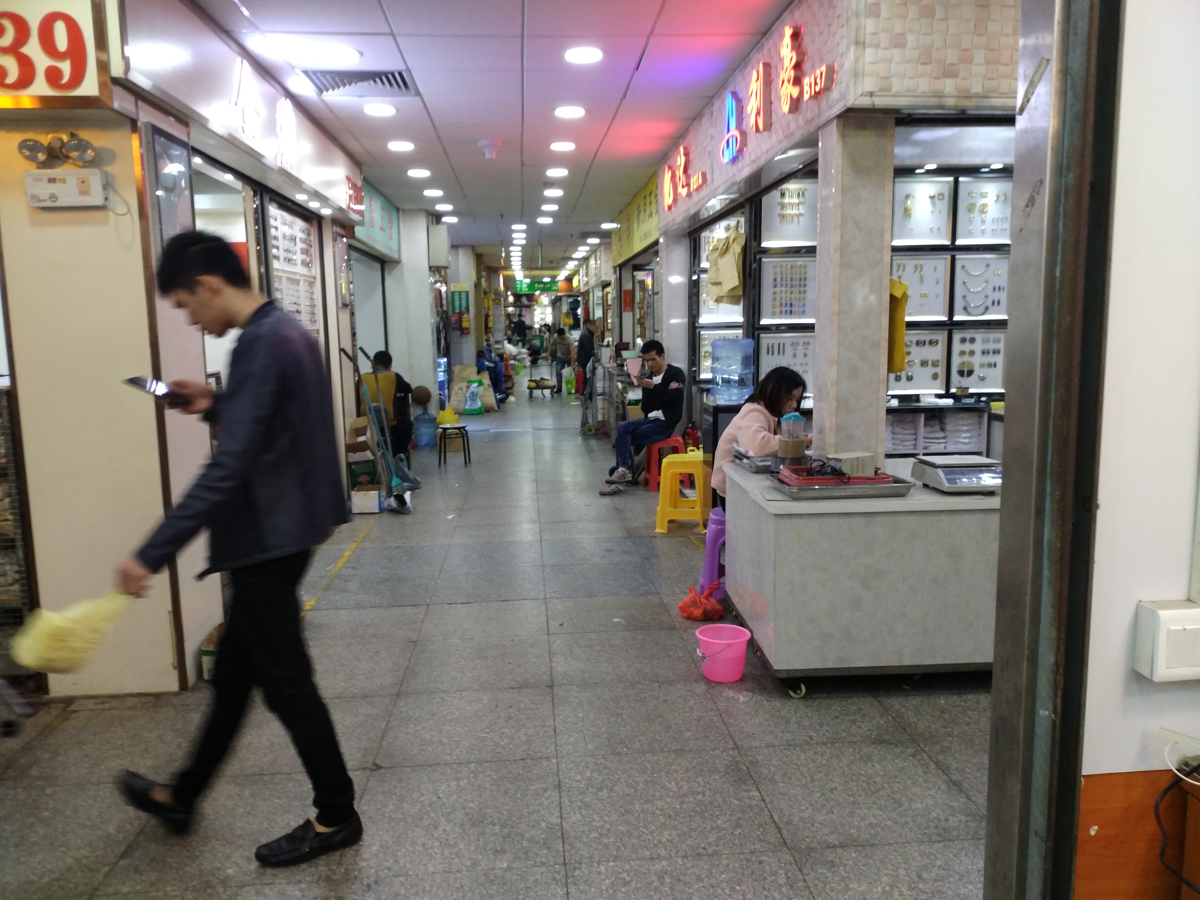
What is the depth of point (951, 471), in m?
3.50
